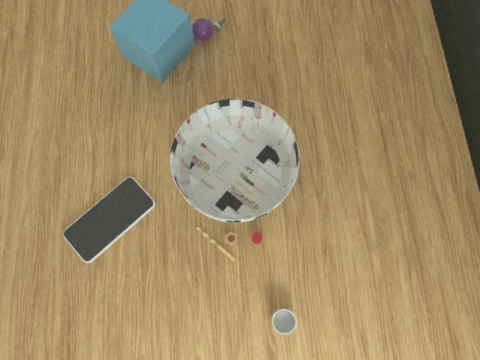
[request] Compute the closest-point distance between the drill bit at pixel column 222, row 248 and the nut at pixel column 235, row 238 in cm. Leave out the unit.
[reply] 0.8
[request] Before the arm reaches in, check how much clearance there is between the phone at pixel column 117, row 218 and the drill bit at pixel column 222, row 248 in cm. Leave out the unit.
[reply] 8.0
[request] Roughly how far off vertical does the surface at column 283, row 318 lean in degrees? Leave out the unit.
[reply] 90
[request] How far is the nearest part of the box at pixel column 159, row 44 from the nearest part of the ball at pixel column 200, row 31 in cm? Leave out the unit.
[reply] 0.6
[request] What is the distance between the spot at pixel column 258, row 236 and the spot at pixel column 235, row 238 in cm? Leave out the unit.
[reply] 3.7
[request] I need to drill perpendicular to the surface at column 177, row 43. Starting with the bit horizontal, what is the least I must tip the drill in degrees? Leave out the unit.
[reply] 0
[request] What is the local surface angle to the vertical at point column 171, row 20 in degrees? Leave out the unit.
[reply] 90
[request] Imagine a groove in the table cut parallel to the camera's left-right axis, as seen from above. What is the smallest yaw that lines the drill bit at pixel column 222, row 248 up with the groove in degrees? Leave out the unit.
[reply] 41
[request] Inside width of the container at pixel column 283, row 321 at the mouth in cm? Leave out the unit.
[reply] 3.3
